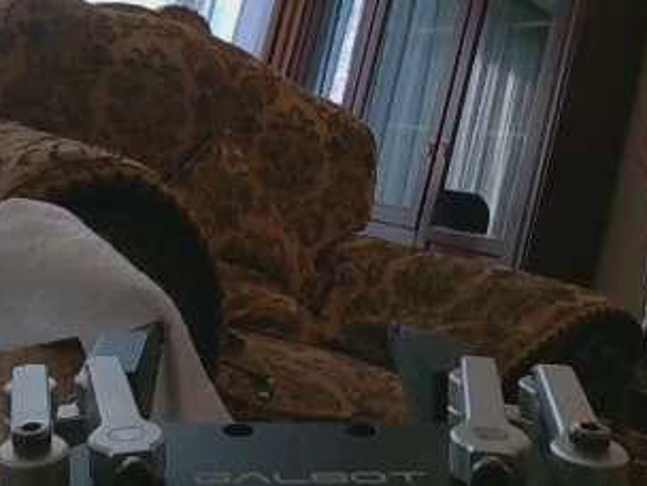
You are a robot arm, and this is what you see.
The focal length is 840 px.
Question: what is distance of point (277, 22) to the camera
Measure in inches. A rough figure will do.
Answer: 146 in

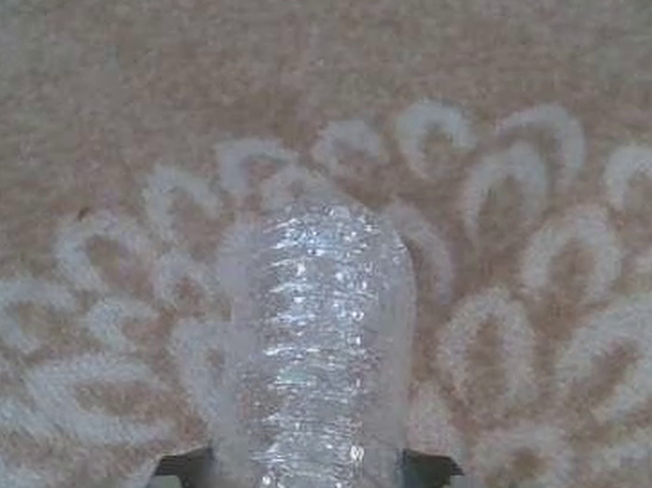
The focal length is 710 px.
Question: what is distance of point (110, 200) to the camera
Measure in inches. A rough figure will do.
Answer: 13 in

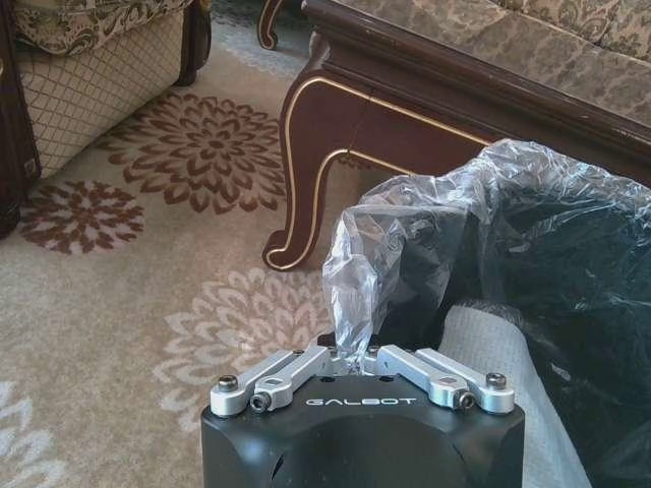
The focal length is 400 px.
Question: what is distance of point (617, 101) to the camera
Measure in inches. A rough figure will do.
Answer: 19 in

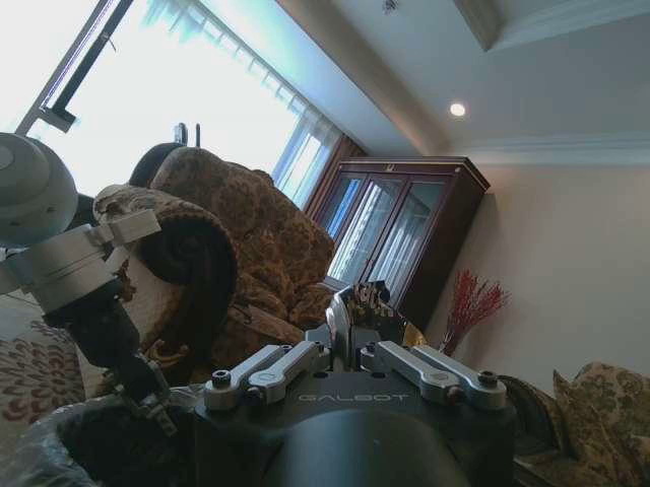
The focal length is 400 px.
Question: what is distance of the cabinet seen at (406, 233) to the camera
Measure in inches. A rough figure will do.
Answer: 119 in

